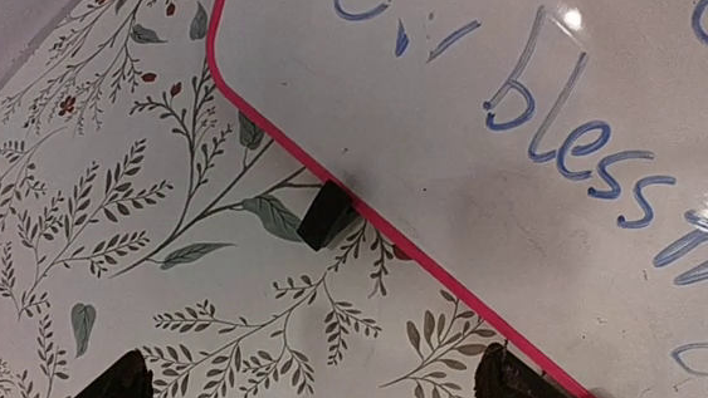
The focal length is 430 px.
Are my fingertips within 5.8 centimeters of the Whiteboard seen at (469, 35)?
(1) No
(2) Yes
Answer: 1
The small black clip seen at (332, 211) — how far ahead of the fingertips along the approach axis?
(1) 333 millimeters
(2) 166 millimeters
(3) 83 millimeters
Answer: 3
